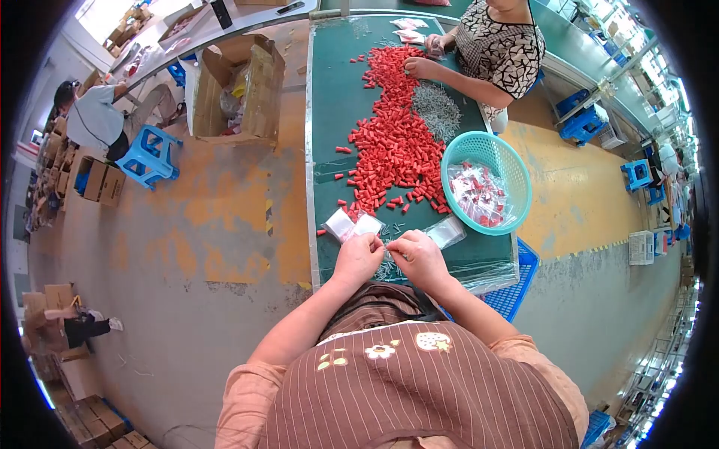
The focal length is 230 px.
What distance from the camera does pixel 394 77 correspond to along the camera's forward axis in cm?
62.6

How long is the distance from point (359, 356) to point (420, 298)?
0.810 ft

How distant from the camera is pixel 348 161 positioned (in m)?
0.620

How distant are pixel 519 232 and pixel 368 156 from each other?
1.450 m

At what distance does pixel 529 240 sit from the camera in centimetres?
149.0

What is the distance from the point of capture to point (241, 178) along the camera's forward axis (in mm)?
1400

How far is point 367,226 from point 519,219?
40.4 centimetres

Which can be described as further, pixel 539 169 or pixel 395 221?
pixel 539 169

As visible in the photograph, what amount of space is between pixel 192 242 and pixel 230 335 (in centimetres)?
68.9

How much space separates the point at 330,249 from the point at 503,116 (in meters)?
1.037

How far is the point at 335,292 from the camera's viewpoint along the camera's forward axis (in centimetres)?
35.7

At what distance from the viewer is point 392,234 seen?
59.4 centimetres

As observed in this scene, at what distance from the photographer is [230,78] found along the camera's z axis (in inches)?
45.45

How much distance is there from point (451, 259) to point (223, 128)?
1529 mm

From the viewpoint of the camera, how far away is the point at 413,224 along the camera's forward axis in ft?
1.946

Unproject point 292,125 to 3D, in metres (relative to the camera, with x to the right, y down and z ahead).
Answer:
(-0.433, -0.691, 1.393)

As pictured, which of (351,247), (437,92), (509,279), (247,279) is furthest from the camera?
(247,279)

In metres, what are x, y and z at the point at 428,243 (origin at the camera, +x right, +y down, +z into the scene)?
(0.123, 0.026, 0.387)

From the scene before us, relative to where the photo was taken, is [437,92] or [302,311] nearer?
[302,311]

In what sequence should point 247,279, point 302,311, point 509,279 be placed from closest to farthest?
point 302,311 → point 509,279 → point 247,279

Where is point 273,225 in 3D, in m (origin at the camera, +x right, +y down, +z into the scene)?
(-0.512, -0.022, 1.348)

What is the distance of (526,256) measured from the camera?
3.481 feet

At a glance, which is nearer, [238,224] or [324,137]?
[324,137]
